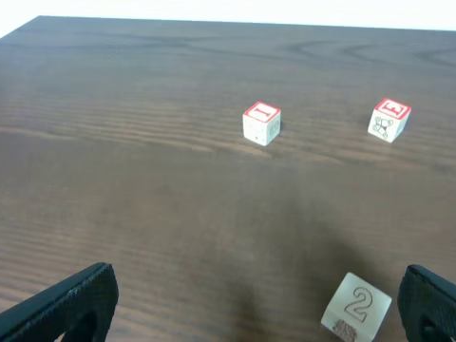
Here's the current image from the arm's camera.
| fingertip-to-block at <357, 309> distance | 5 inches |
